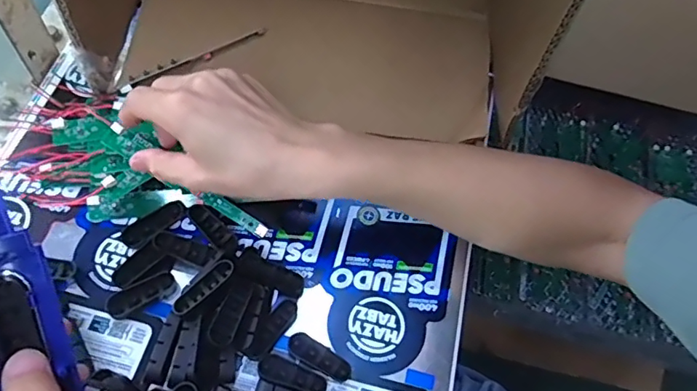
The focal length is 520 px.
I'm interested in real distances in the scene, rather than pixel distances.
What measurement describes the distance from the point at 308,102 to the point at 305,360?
0.284 metres

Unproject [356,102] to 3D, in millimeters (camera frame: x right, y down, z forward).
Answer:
(8, -96, 540)

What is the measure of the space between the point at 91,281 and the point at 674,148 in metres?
0.888

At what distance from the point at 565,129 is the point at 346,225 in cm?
57.3

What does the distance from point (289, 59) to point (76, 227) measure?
10.34 inches

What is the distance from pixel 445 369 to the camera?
1.207 ft

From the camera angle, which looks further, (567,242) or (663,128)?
(663,128)

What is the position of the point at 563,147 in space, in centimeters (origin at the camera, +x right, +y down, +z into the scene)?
(34.6, -7.8, 83.6)

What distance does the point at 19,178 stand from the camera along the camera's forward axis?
399 mm

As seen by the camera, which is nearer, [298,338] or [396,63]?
[298,338]

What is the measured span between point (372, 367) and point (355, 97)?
284 mm

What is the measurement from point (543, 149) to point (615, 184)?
1.627 feet

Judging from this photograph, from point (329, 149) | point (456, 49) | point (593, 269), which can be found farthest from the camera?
point (456, 49)

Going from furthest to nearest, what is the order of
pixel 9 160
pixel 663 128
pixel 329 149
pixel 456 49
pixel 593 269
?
pixel 663 128
pixel 456 49
pixel 9 160
pixel 593 269
pixel 329 149

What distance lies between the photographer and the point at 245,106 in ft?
1.085

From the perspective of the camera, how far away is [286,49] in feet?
1.749

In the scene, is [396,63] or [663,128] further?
[663,128]

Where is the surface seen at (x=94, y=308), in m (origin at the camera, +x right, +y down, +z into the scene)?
(-0.179, 0.080, 0.365)

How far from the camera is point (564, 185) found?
13.51 inches

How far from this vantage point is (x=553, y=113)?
85.2 cm

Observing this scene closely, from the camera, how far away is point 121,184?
38.6 cm

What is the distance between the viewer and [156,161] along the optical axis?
35.4 cm

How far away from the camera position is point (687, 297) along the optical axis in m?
0.309
